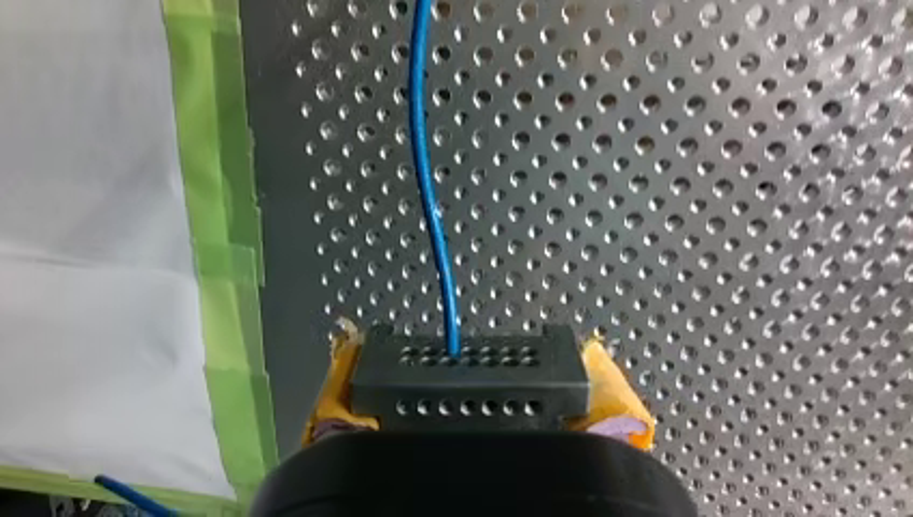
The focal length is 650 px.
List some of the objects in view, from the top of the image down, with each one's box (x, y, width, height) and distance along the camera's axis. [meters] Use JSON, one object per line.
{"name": "white paper sheet", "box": [0, 0, 235, 498], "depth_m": 0.439}
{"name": "green masking tape", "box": [164, 0, 114, 506], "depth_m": 0.324}

